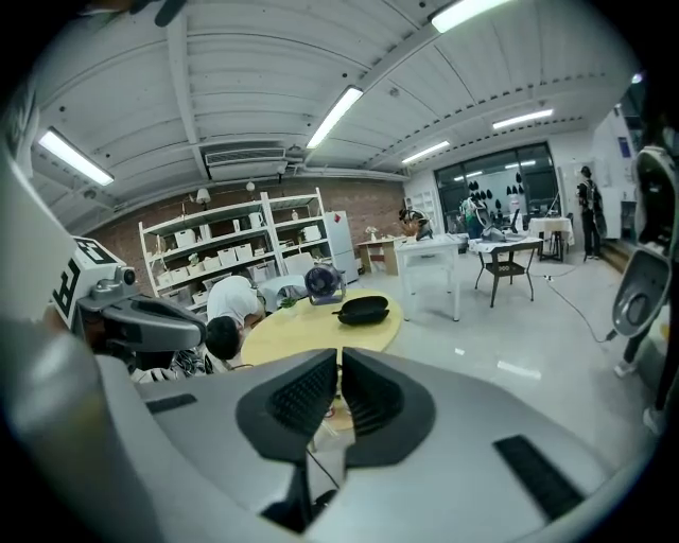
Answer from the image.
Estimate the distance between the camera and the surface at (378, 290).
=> 2.65 m
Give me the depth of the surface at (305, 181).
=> 3.26 m
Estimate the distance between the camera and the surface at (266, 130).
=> 1.86 m
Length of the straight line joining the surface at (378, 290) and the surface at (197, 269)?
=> 2.84 m
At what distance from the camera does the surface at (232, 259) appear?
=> 2.13 m
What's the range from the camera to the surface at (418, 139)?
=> 2.59 m
